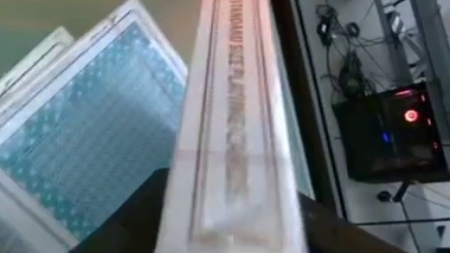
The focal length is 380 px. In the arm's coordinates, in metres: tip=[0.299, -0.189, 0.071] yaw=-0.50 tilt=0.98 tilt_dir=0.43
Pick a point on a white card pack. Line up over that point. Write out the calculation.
White card pack: pixel (230, 142)
Where the gripper would land: (95, 209)
Offset right in the image ≈ -0.025 m (measured in the arm's xy plane; from this camera angle, the point appears right of the landing spot)
Offset up in the image ≈ 0.001 m
Image right, in the arm's axes = (cos(yaw), sin(yaw)) = (cos(-0.50), sin(-0.50)) = (0.878, -0.479)
Image up, in the arm's axes = (-sin(yaw), cos(yaw)) = (0.479, 0.878)
Move = offset right × image right + offset up × image up = -0.025 × (0.878, -0.479) + 0.001 × (0.479, 0.878) = (-0.021, 0.013) m
Target = tip + move = (0.299, -0.189) + (-0.021, 0.013) = (0.278, -0.176) m
Length of the move = √((-0.021)² + 0.013²) = 0.025 m
Lined up to begin with (within 0.02 m)? 0.025 ≥ 0.02, so no
